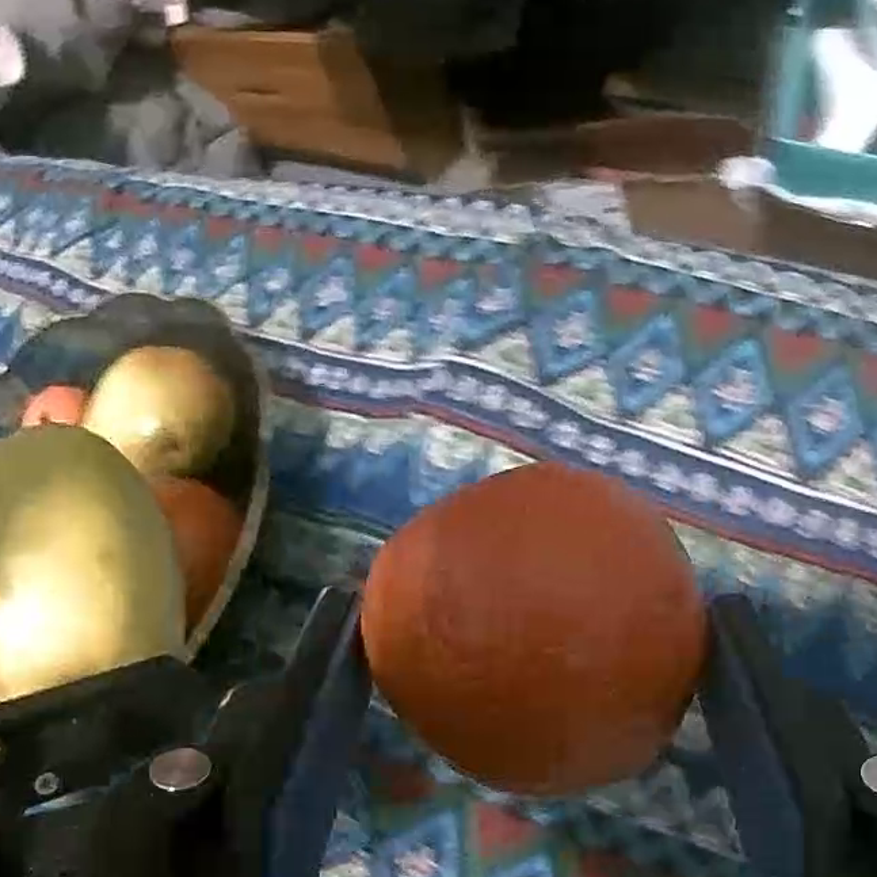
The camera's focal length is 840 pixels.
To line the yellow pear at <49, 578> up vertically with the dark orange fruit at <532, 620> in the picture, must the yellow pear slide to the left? no
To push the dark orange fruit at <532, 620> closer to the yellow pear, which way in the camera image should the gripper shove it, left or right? left
